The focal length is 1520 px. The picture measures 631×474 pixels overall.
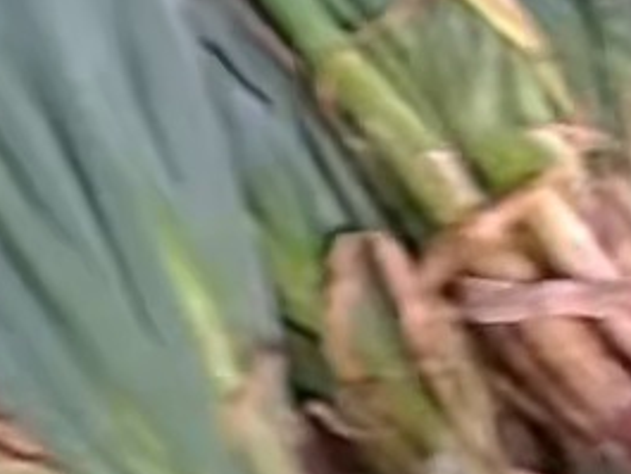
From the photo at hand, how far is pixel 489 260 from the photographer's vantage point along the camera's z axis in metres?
0.83

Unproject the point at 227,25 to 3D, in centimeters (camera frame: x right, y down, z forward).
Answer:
(-5.3, -12.8, 92.1)

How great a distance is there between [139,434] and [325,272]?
145 millimetres

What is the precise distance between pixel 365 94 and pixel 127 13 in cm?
14.7

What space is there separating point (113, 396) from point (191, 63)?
220 mm

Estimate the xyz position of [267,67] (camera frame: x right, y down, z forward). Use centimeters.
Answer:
(-2.9, -10.2, 92.0)

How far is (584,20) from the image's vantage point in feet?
3.25

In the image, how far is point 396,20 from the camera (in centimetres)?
87.6

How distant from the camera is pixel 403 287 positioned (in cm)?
82.2

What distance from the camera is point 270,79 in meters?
0.92

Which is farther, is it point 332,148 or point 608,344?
point 332,148

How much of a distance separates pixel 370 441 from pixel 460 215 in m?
0.13

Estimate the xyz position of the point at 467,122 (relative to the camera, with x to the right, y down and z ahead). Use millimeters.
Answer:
(87, -65, 863)

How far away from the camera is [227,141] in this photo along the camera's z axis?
0.88 meters

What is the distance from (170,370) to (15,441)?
8.9 centimetres

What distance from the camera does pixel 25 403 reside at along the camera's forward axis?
774 millimetres

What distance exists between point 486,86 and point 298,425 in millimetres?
223

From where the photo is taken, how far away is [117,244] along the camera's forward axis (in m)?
0.78

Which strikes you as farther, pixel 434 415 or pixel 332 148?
pixel 332 148

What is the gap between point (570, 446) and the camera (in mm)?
798
